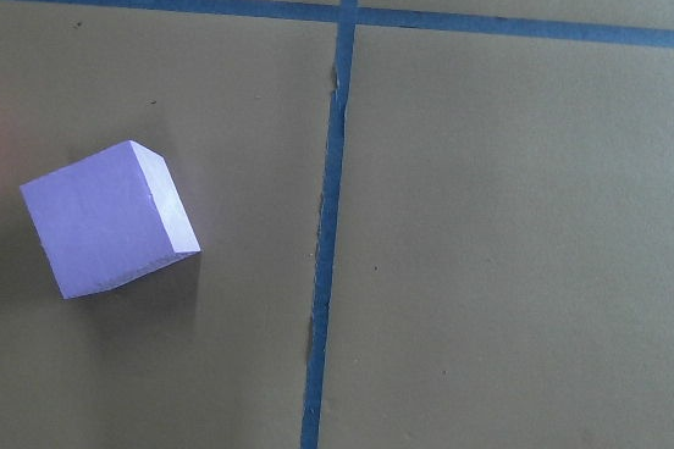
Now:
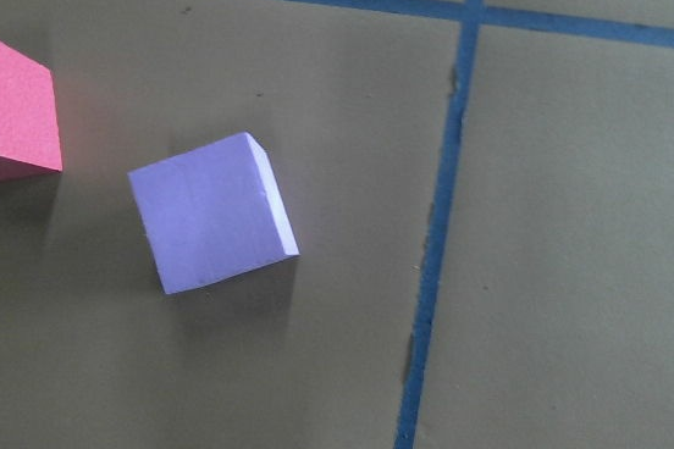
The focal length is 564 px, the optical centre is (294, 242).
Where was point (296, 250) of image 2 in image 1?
[196, 248]
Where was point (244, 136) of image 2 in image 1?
[129, 143]
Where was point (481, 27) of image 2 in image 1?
[356, 27]
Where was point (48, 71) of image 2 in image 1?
out of view
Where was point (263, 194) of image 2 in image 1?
[149, 197]
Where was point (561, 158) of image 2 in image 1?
[436, 144]
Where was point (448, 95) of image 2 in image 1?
[330, 93]
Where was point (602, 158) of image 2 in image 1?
[473, 142]
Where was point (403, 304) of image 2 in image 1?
[302, 290]
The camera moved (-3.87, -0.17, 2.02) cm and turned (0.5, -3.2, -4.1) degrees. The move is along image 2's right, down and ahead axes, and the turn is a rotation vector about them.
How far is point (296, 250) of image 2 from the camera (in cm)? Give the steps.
In image 1: (196, 248)
Lens distortion: small
Without the rotation = (196, 248) rotated by (-0.5, 3.2, 4.1) degrees = (228, 247)
Parallax in x = 228 − 296 = -68 px
Pixels from centre = 228 − 294 = -66 px
Depth = (focal length × move right − pixels from centre × move ahead) ÷ parallax = (564 × (-3.87) − (-66) × 2.02) ÷ (-68) = (-2182.68 − (-133.32)) ÷ (-68) = -2049.36 ÷ (-68) = 30.1 cm
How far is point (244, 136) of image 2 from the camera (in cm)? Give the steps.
In image 1: (129, 143)
Lens distortion: small
Without the rotation = (129, 143) rotated by (-0.5, 3.2, 4.1) degrees = (170, 139)
Parallax in x = 170 − 244 = -74 px
Pixels from centre = 170 − 294 = -124 px
Depth = (focal length × move right − pixels from centre × move ahead) ÷ parallax = (564 × (-3.87) − (-124) × 2.02) ÷ (-74) = (-2182.68 − (-250.48)) ÷ (-74) = -1932.2 ÷ (-74) = 26.1 cm
